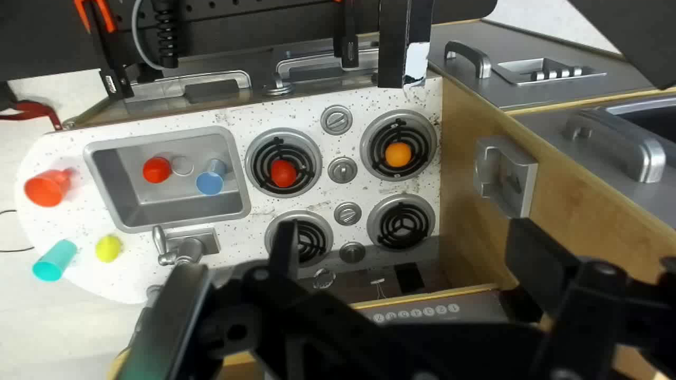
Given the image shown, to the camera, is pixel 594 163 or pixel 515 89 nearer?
pixel 594 163

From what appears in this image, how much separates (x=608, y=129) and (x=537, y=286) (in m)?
0.277

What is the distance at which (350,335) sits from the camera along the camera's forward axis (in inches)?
3.25

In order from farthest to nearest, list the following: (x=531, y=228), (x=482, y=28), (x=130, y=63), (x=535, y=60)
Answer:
(x=482, y=28) > (x=535, y=60) > (x=130, y=63) > (x=531, y=228)

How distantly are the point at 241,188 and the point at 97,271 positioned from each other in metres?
0.349

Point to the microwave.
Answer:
(441, 310)

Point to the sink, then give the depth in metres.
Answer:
(174, 212), 0.745 metres

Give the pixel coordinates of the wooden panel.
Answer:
[459,190]

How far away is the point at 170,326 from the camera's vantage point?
0.294 ft

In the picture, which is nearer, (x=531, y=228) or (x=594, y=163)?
(x=531, y=228)

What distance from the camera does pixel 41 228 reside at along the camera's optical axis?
0.717m

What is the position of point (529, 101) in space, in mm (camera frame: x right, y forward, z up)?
(231, 465, 107)

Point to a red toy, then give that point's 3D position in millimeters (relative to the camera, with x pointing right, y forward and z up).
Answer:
(283, 173), at (-90, 652, 29)

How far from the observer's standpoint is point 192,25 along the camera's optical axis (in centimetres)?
43.2

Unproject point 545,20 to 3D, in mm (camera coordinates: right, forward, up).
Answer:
(640, 1193, 523)

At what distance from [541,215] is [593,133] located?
3.55 inches

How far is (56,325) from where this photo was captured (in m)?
1.603

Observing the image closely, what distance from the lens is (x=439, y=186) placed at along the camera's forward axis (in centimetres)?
71.0

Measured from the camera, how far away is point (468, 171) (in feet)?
1.869

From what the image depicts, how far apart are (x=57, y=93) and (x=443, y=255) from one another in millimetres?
1265

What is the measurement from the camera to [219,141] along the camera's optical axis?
71.4 cm
